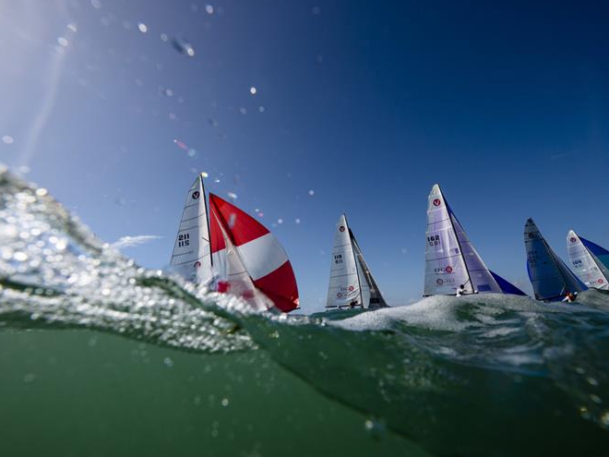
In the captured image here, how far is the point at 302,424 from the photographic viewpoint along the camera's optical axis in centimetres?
299

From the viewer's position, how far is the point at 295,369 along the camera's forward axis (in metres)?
3.60

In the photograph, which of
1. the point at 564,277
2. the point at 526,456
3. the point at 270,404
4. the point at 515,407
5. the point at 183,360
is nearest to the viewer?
the point at 526,456

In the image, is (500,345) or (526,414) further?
(500,345)

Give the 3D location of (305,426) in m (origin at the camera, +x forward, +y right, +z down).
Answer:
(2.98, 0.00, 2.17)

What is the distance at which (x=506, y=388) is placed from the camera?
290 centimetres

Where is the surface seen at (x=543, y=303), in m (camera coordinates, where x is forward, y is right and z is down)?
(7.91, 6.62, 2.10)

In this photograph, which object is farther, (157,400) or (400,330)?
(400,330)

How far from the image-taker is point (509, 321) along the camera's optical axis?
220 inches

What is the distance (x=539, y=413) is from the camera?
2526mm

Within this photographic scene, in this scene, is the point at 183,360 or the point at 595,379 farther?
the point at 183,360

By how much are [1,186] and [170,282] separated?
2.73 metres

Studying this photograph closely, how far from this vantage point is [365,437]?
2875mm

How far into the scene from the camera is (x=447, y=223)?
51.0 ft

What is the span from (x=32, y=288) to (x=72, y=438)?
228 cm

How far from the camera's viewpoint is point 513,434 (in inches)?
93.3

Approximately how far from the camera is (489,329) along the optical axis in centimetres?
519

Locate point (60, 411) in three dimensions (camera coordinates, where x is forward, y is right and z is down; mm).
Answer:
(3521, -3322, 2484)

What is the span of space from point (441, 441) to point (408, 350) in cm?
140

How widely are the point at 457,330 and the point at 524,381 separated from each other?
7.71 ft

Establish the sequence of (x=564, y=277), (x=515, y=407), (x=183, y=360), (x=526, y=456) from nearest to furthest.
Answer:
(x=526, y=456) → (x=515, y=407) → (x=183, y=360) → (x=564, y=277)

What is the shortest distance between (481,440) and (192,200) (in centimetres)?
1299

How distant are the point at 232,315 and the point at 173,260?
9.13 meters
